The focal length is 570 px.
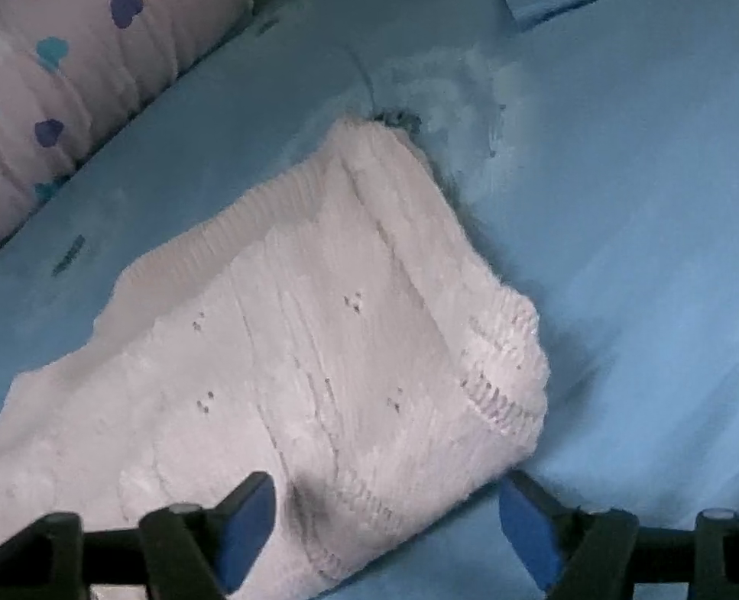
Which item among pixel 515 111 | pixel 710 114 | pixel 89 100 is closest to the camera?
pixel 710 114

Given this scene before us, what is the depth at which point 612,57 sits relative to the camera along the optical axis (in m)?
0.26

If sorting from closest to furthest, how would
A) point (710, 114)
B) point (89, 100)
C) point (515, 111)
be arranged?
point (710, 114) → point (515, 111) → point (89, 100)

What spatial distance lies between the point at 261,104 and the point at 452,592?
425 mm

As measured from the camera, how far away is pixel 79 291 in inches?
17.90

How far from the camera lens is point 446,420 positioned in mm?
159

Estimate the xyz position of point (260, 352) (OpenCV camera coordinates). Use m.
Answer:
(-0.042, 0.020, 0.215)

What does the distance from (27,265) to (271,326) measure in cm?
55.1

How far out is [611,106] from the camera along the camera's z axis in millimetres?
237

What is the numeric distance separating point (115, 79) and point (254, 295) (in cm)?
56.4

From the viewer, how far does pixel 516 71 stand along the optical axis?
29.1 cm

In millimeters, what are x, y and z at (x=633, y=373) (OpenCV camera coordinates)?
(82, 22, 162)

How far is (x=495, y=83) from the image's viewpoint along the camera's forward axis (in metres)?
0.29

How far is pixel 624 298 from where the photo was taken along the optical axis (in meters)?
0.18

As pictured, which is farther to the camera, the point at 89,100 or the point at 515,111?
the point at 89,100

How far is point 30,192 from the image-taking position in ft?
2.24

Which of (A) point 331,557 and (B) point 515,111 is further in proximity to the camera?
(B) point 515,111

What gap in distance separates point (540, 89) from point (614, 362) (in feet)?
0.54

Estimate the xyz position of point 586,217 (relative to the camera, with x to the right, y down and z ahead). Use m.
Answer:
(0.084, -0.033, 0.209)

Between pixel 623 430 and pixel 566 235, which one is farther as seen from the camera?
pixel 566 235

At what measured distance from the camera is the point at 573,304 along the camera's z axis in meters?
0.19

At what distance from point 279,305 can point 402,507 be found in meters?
0.10

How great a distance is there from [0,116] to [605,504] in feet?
2.49
